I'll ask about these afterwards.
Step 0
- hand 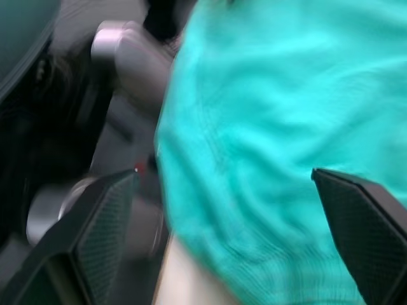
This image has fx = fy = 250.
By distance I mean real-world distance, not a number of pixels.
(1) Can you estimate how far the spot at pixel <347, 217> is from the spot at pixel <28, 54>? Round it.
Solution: ~24 cm
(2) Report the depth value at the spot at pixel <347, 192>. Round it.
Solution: ~8 cm
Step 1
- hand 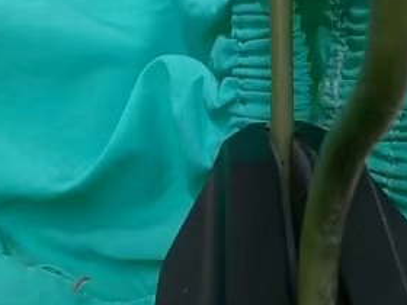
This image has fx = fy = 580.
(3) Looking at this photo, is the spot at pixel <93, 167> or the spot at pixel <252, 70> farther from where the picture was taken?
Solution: the spot at pixel <93, 167>
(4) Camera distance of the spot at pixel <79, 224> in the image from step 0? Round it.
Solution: ~6 cm
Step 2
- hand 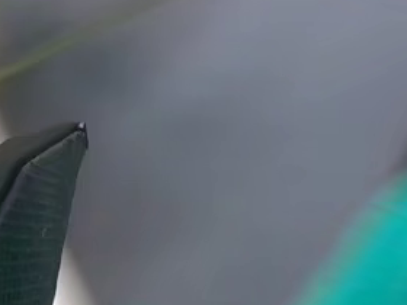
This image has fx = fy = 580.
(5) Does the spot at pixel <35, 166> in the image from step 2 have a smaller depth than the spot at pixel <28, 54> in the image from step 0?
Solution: yes
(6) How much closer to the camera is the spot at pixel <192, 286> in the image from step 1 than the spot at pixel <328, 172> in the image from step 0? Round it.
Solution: 3 cm
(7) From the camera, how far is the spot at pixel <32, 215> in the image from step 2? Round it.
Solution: ~8 cm
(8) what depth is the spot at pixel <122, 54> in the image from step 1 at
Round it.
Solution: ~14 cm
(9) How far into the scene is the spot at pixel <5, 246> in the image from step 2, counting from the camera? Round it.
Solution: ~7 cm
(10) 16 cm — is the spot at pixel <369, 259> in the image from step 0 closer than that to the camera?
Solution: yes
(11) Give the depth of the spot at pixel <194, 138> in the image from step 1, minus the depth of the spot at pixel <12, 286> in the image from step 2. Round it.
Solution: 4 cm
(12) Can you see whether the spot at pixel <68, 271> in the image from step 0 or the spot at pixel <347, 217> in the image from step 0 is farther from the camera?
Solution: the spot at pixel <347, 217> in the image from step 0
